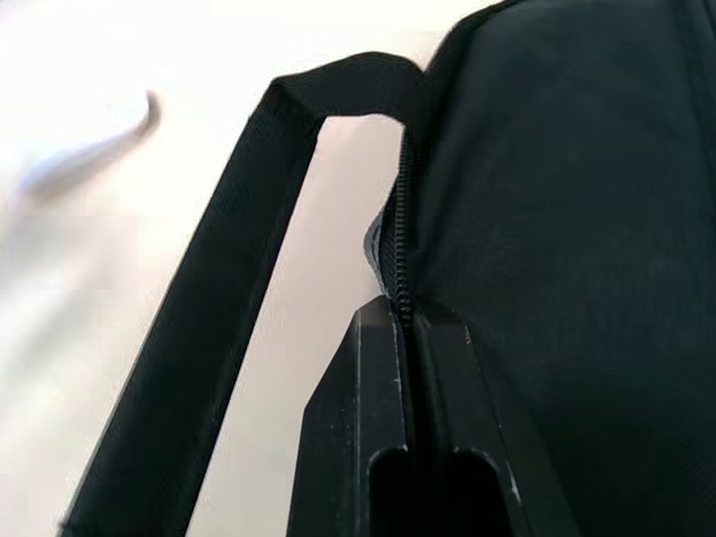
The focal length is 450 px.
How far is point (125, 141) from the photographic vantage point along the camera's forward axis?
0.976ft

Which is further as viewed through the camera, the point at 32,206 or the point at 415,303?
the point at 32,206

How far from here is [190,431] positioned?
0.076 meters

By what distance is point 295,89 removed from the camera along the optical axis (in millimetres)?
107

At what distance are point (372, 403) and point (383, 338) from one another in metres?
0.014

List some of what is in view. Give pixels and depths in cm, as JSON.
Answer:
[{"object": "strap handle", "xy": [239, 282], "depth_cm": 9.2}]

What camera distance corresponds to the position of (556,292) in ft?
0.326

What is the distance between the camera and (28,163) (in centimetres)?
31.1

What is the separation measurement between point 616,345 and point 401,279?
0.047 m

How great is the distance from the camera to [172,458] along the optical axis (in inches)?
2.87

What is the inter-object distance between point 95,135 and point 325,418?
1.012ft

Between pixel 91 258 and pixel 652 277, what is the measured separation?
266 millimetres

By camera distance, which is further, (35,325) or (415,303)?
(35,325)

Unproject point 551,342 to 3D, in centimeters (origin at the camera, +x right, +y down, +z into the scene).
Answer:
(4.1, 1.6, 9.4)

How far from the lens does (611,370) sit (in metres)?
0.089

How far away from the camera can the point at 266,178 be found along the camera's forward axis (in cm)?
10.1

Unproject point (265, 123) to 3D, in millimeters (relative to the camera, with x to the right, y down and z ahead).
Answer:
(-21, -33, 103)
